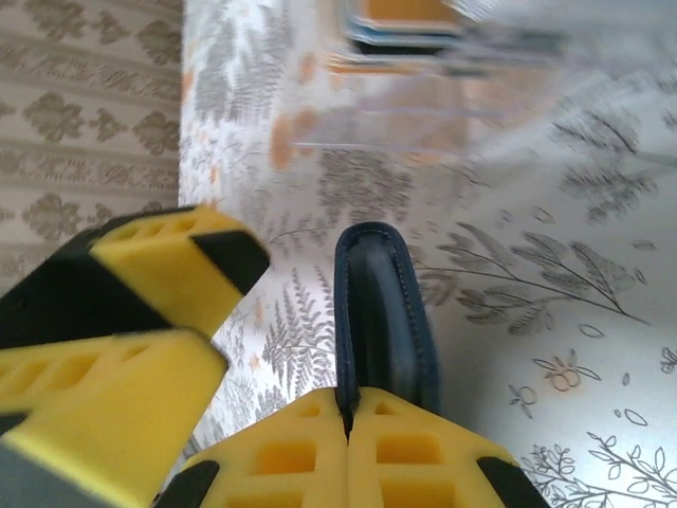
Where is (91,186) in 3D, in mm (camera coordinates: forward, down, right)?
(610, -100, -373)

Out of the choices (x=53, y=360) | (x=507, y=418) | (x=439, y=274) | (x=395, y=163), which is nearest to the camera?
(x=53, y=360)

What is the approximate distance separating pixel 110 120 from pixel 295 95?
0.475 meters

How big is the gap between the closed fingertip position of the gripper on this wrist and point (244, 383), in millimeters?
285

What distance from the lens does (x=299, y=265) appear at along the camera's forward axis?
0.269 m

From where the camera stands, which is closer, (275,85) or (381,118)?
(381,118)

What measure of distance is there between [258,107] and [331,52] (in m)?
0.114

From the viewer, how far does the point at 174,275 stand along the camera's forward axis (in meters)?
0.145

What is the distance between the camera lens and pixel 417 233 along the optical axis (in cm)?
17.7

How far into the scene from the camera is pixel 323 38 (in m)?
0.247

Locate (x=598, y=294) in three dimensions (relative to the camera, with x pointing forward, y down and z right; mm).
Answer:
(115, 12, 72)

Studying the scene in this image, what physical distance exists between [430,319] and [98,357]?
0.119 m

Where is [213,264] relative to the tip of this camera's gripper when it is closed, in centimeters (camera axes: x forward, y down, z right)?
(4.7, -3.2, -4.5)

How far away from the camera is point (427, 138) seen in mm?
172

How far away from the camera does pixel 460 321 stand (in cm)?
15.6

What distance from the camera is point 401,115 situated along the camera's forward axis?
0.186 meters

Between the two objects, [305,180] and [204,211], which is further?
[305,180]

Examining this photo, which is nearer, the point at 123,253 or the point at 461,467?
the point at 461,467

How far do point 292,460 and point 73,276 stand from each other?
0.404ft

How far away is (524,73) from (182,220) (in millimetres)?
127

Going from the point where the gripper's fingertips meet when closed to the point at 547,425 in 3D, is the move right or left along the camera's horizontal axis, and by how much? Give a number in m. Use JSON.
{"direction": "right", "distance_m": 0.062}

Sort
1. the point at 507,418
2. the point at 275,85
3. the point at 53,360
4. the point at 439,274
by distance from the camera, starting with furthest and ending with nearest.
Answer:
the point at 275,85
the point at 439,274
the point at 507,418
the point at 53,360

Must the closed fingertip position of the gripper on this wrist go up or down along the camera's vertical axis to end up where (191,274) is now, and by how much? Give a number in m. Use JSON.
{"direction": "up", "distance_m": 0.028}

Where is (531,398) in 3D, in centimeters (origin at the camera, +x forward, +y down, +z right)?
(13.1, 4.6, 6.1)

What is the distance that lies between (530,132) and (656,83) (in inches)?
1.37

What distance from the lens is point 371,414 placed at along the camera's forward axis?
0.078 m

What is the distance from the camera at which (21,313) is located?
0.448ft
